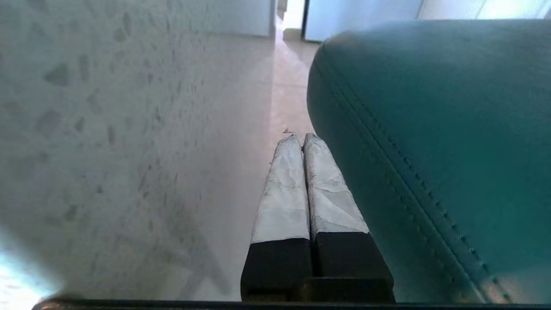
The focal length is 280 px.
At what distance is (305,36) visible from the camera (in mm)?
1615

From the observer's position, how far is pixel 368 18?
1564 mm
